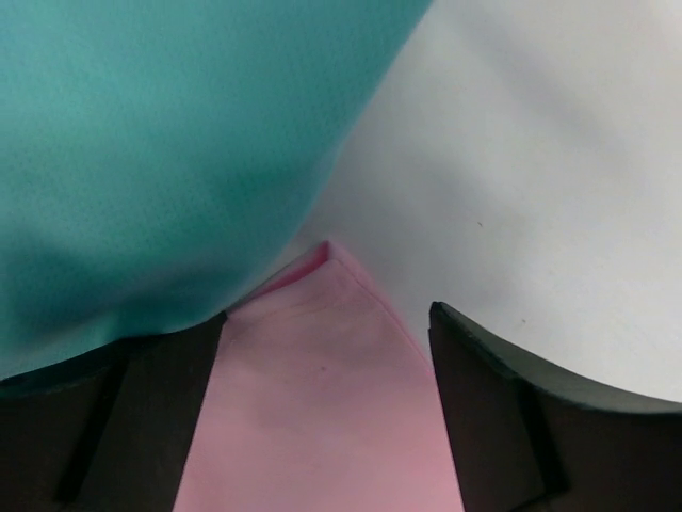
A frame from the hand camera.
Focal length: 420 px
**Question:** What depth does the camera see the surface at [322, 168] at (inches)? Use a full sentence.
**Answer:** The range from the camera to the surface at [322, 168] is 5.2in.

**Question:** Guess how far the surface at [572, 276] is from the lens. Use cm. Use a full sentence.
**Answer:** Looking through the camera, the surface at [572, 276] is about 17.5cm away.

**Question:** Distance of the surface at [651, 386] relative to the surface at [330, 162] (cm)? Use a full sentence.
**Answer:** distance from the surface at [330, 162] to the surface at [651, 386] is roughly 20.6cm

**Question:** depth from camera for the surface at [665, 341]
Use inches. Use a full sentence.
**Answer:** The distance from the camera to the surface at [665, 341] is 7.9in.

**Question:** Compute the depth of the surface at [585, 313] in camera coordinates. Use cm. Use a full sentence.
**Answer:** The camera is separated from the surface at [585, 313] by 18.4cm.

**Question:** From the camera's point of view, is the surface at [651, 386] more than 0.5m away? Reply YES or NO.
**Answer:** NO

